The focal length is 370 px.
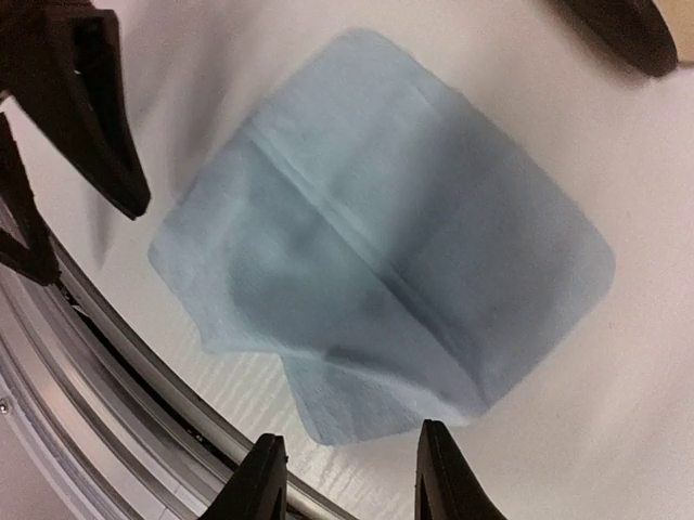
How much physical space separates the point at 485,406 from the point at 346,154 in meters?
0.10

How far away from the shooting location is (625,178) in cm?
10.4

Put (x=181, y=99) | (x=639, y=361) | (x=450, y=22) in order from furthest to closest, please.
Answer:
1. (x=181, y=99)
2. (x=450, y=22)
3. (x=639, y=361)

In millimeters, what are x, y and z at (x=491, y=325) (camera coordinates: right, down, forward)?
(50, 21, 114)

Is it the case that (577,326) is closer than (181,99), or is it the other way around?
(577,326)

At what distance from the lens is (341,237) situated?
0.13 meters

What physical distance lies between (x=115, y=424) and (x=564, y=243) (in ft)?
0.63

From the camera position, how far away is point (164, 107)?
0.15 meters

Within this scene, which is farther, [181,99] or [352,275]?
[181,99]

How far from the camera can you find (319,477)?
0.404ft

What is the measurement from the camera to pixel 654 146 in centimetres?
10.1

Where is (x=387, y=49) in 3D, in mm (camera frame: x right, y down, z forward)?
(19, -82, 128)

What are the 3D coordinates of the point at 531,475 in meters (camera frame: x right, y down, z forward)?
(0.068, 0.076, 0.105)

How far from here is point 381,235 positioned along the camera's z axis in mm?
124

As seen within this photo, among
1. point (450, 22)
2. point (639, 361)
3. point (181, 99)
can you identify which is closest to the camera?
point (639, 361)

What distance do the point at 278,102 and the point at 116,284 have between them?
10.9 centimetres

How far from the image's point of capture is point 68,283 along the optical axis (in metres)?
0.17

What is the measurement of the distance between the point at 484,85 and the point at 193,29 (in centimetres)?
14.1

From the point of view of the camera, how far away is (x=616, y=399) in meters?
0.10

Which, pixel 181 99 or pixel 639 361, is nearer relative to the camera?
pixel 639 361

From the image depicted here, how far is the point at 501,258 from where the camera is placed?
0.11 m

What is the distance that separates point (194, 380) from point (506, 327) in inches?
4.69

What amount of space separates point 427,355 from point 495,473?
0.05m
